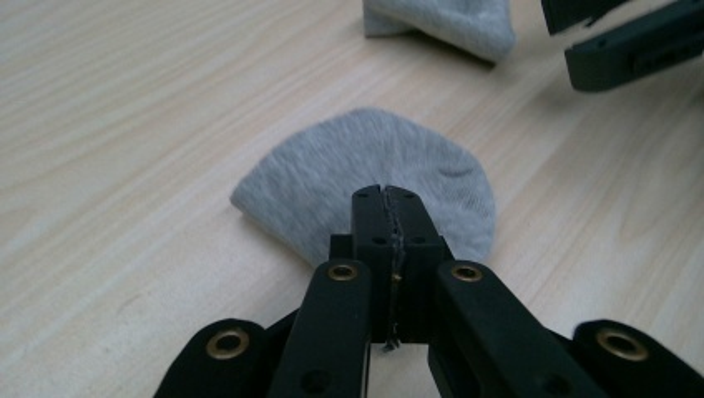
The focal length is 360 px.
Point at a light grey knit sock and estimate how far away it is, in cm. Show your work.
Pixel: (467, 22)
Opposite edges: (366, 30), (512, 30)
Span in the image = 512 - 366 = 146 px
Physical span ≈ 7.6 cm
Depth = focal length × physical span / span in the image = 360 × 7.6 / 146 = 18.7 cm
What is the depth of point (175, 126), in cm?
16.6
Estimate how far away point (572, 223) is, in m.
0.150
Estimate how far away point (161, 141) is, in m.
0.161
